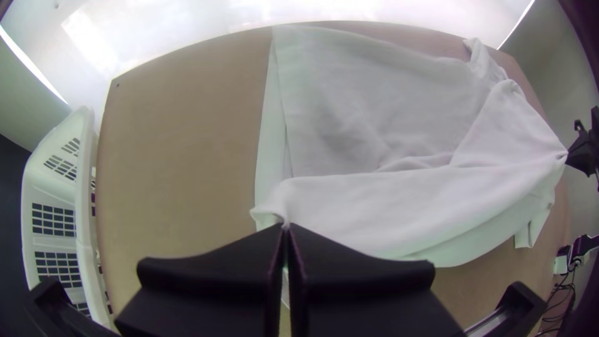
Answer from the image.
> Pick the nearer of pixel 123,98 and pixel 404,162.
pixel 404,162
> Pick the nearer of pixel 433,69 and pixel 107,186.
pixel 107,186
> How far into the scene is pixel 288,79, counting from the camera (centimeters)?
approximately 25.1 centimeters
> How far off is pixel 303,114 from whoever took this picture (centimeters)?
approximately 23.7 centimeters
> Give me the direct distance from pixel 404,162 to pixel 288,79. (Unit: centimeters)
approximately 17.0 centimeters
